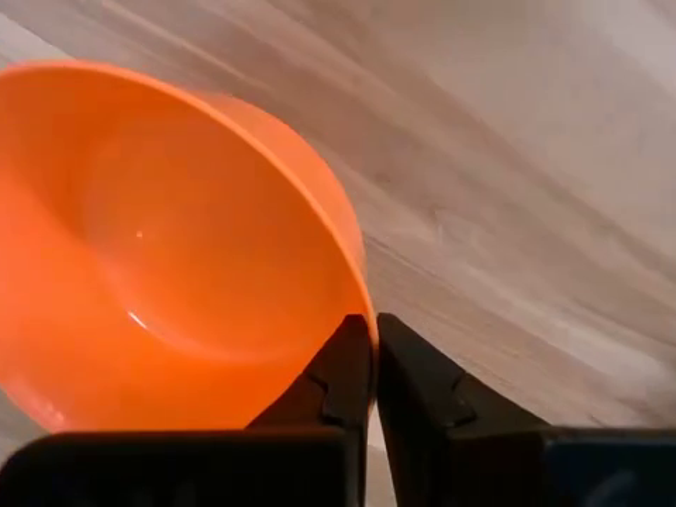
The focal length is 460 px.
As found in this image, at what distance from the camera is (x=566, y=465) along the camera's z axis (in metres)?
0.035

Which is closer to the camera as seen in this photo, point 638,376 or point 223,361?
point 223,361

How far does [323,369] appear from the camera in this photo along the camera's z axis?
0.244 ft

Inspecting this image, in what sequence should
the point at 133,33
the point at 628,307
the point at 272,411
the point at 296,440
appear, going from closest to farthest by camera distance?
the point at 296,440 → the point at 272,411 → the point at 133,33 → the point at 628,307

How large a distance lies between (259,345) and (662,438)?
0.127m

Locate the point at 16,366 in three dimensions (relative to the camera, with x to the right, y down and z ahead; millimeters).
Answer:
(-92, 32, 128)

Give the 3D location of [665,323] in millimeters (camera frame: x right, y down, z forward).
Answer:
(130, 28, 182)

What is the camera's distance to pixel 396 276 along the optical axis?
0.175m

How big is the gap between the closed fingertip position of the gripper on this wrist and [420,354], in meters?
0.028

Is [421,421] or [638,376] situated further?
[638,376]

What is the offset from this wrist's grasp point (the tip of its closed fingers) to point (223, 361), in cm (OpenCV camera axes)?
(-4.7, 1.7, 4.3)

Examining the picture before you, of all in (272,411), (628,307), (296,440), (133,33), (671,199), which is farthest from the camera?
(628,307)

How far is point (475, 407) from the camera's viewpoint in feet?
0.204

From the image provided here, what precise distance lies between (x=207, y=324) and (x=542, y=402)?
14.9cm

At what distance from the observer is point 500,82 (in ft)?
0.465

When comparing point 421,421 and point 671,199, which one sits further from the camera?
point 671,199

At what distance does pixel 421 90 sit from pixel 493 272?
0.073 meters

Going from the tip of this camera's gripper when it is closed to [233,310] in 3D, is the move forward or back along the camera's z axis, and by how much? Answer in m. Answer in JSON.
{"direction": "forward", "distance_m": 0.041}

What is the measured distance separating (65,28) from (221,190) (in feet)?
0.229

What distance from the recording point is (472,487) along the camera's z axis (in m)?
0.050

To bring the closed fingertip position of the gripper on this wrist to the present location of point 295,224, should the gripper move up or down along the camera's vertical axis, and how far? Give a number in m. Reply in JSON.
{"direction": "up", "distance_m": 0.027}

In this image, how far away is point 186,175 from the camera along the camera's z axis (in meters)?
0.135

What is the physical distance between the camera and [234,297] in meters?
0.149

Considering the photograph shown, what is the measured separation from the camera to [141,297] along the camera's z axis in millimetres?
150

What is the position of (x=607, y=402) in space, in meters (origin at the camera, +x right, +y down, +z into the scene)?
(0.119, 0.066, 0.201)

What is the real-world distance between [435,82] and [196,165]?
0.254ft

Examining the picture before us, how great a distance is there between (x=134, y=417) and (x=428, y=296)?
11.0 cm
